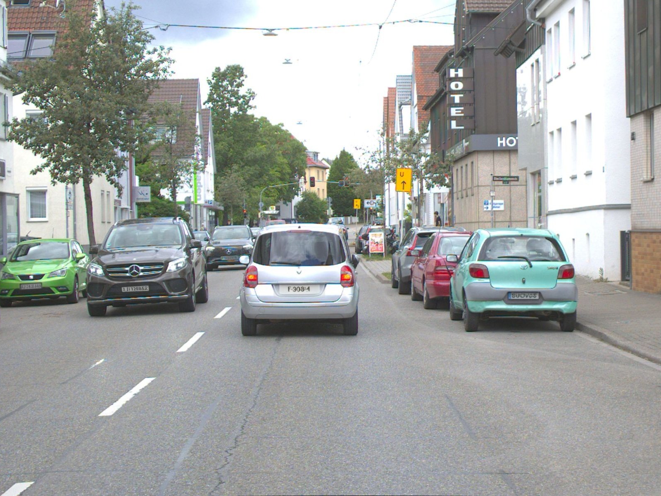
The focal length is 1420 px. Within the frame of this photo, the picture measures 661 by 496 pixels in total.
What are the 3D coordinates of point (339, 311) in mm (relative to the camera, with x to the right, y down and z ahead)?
(123, 848, 18931)

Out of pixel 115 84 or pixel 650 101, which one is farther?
pixel 115 84

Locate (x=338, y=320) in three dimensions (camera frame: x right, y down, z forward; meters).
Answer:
(0.11, 0.97, 18.99)

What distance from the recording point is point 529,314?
20.2 metres

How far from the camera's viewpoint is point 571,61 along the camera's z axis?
37.5 metres

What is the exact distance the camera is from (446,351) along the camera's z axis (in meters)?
18.1

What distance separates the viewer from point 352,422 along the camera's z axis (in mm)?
11378

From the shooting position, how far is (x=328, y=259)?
18.9 meters

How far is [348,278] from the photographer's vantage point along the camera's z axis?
19.2 m

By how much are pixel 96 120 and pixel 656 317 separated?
19721mm

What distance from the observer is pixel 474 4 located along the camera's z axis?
60.5 meters

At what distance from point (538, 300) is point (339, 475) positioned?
11576mm

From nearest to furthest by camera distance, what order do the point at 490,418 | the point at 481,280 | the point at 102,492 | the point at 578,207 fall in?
the point at 102,492 < the point at 490,418 < the point at 481,280 < the point at 578,207

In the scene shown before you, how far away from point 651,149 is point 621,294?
3.02 m

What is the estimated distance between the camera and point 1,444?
10.5m

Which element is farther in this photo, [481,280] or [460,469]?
[481,280]

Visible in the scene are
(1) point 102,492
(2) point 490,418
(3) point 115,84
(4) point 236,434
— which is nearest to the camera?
(1) point 102,492

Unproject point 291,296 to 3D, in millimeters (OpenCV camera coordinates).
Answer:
(-521, 656, 19115)

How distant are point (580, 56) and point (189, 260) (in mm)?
13945

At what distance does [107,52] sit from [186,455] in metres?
30.1

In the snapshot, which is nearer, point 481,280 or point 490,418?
point 490,418

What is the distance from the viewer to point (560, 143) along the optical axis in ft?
127

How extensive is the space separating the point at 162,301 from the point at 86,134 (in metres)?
12.8
